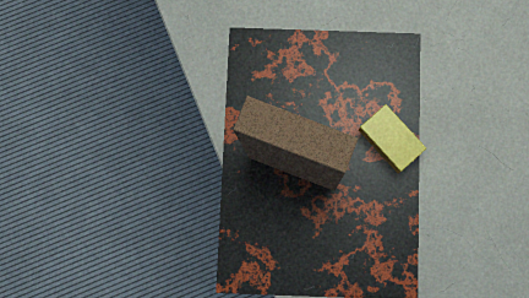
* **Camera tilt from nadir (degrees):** 11
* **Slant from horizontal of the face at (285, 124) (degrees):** 0
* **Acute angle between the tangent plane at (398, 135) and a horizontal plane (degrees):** 0
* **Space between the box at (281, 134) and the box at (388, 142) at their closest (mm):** 36
